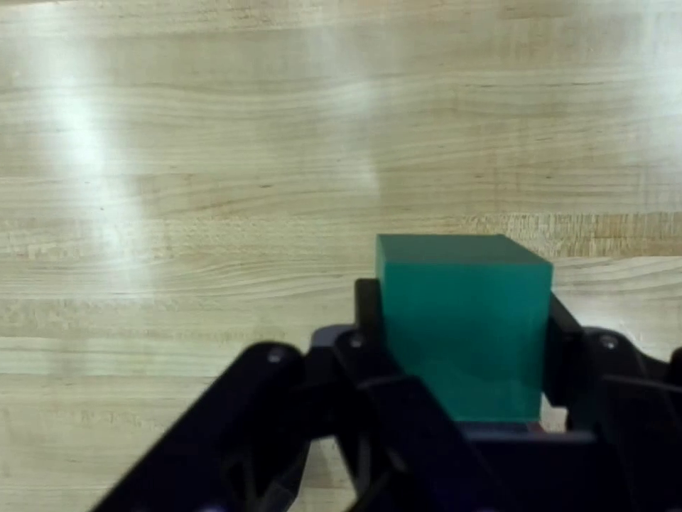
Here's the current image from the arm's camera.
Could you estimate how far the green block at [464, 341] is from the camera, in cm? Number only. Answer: 14.0
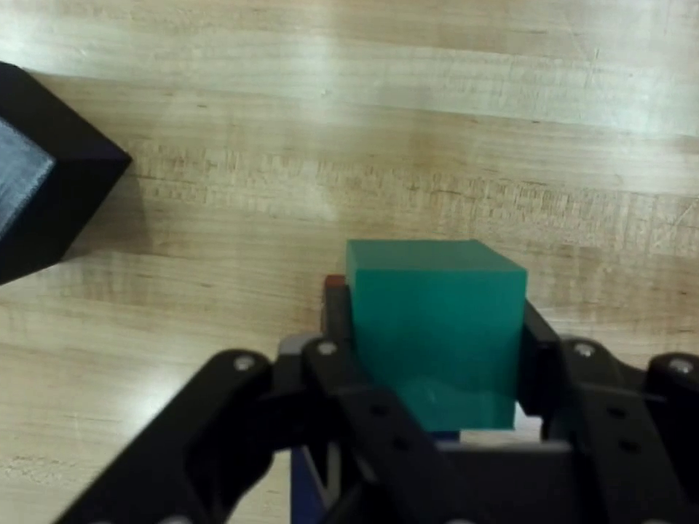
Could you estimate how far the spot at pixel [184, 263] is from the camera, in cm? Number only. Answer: 25.5
